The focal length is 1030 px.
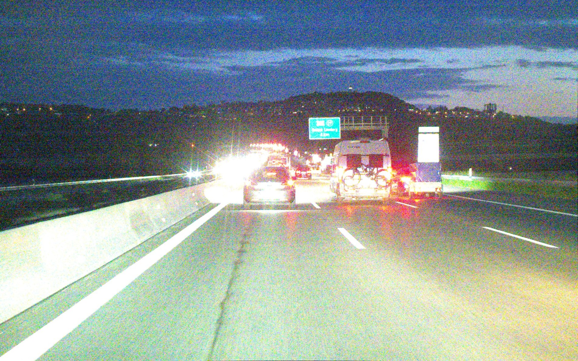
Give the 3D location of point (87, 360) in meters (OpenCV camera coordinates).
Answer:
(-1.55, 1.41, 8.00)

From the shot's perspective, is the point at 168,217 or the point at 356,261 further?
the point at 168,217

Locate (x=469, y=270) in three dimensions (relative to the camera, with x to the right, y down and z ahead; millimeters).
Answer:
(2591, 1329, 14679)

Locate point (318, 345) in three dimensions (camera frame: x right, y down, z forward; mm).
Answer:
(271, 1419, 8737)

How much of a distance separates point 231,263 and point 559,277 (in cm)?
485

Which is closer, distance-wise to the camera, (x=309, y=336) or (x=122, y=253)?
(x=309, y=336)

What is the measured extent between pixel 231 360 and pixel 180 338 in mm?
1078

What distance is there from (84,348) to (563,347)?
13.1 feet

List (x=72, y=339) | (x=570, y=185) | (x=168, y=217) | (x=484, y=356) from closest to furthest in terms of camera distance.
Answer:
1. (x=484, y=356)
2. (x=72, y=339)
3. (x=168, y=217)
4. (x=570, y=185)

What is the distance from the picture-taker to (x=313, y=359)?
26.5 feet

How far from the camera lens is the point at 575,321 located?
396 inches

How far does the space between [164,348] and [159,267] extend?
6551 millimetres

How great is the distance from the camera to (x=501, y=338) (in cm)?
899

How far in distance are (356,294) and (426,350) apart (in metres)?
3.72

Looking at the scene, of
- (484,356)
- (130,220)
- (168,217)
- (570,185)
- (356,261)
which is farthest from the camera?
(570,185)

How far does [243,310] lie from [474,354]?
306 cm

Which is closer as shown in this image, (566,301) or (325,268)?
(566,301)

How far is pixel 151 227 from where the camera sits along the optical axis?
825 inches

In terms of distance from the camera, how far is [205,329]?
9.48 m

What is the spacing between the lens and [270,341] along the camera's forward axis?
8862mm

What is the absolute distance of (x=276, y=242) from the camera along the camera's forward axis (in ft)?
65.4

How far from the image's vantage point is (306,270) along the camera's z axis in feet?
48.6

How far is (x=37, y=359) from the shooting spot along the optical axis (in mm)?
8062
